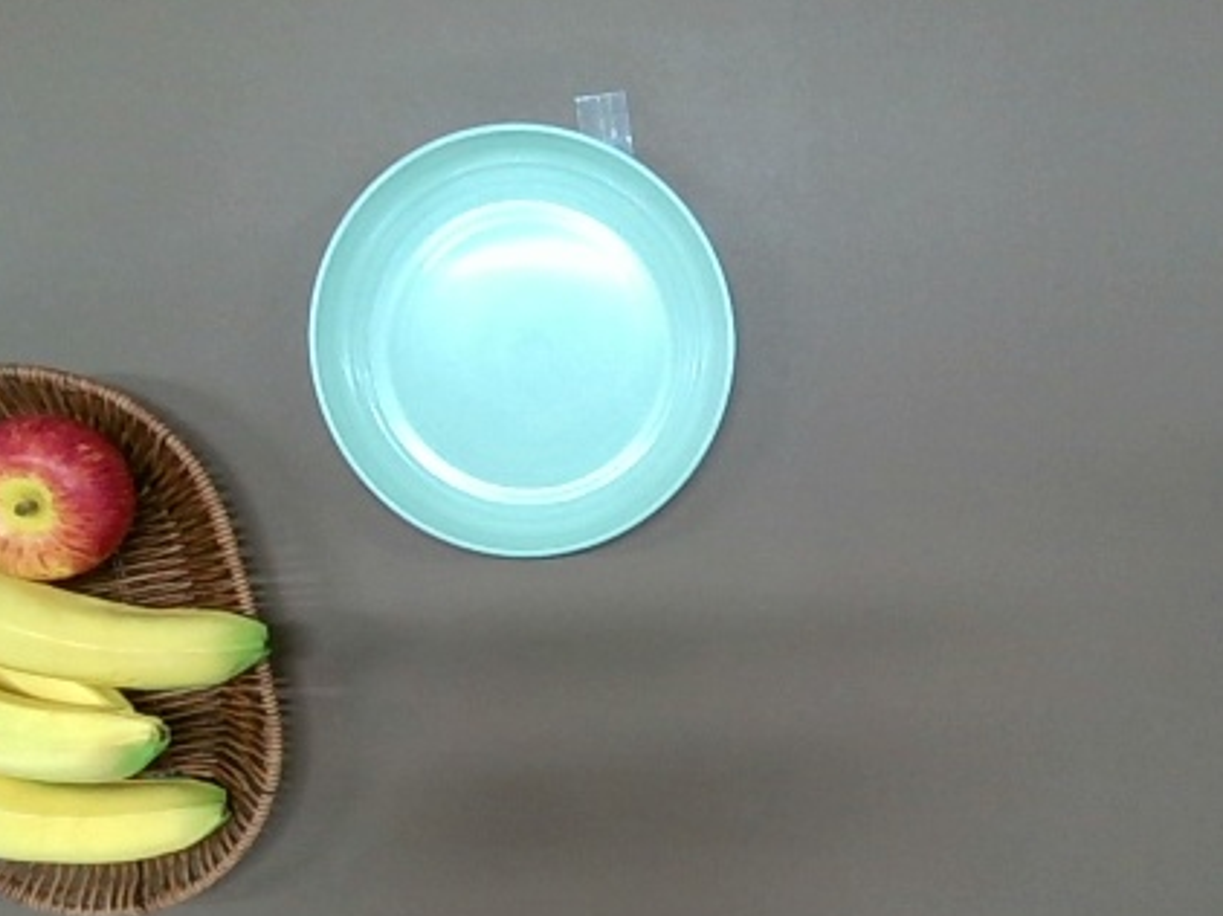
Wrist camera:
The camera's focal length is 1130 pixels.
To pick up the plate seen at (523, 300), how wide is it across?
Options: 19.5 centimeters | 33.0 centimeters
19.5 centimeters
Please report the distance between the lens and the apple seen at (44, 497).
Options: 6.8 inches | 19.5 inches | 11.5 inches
19.5 inches
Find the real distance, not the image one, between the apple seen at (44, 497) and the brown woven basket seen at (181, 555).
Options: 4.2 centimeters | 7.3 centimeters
7.3 centimeters
